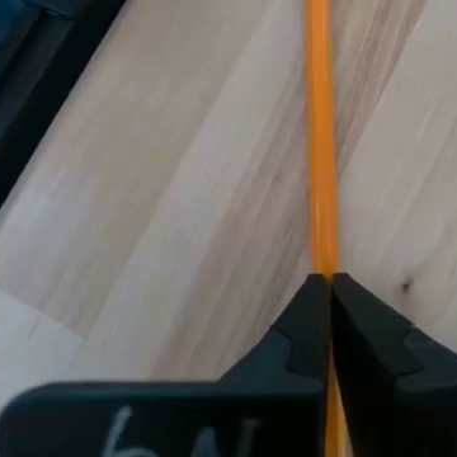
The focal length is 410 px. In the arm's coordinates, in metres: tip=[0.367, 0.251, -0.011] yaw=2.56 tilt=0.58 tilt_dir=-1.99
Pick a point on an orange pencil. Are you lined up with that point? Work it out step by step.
Orange pencil: at (319, 248)
Spot straight below the gripper: (329, 300)
Offset right in the image ≈ -0.002 m
Offset up in the image ≈ 0.013 m
Image right, in the arm's axes = (cos(yaw), sin(yaw)) = (cos(2.56), sin(2.56)) = (-0.836, 0.549)
Image up, in the arm's axes = (-sin(yaw), cos(yaw)) = (-0.549, -0.836)
Move = offset right * image right + offset up * image up = -0.002 * (-0.836, 0.549) + 0.013 * (-0.549, -0.836) = (-0.005, -0.012) m
Target = tip + move = (0.367, 0.251) + (-0.005, -0.012) = (0.362, 0.239) m
Distance to move = sqrt((-0.005)^2 + (-0.012)^2) = 0.013 m
Lined up (within 0.02 m)? 0.013 < 0.02, so yes
